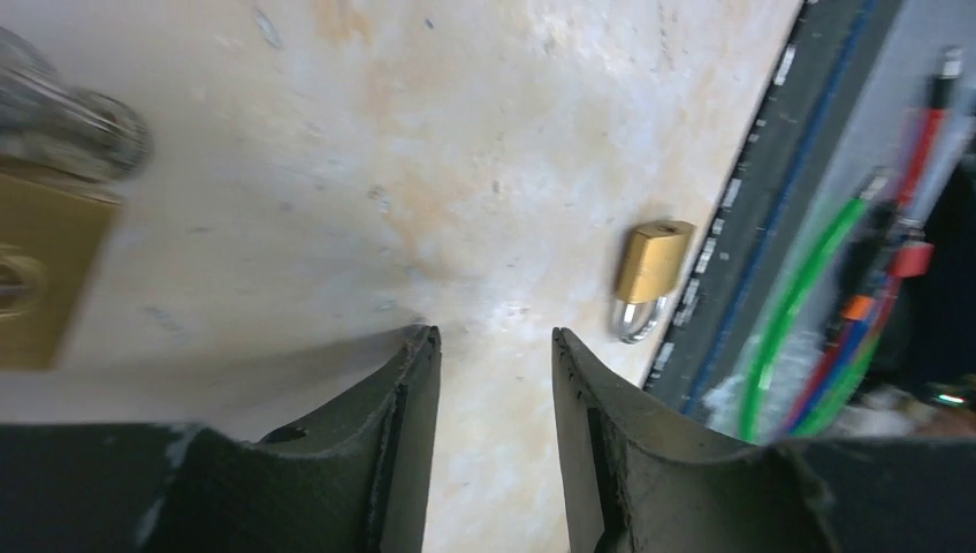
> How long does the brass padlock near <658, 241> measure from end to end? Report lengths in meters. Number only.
0.06
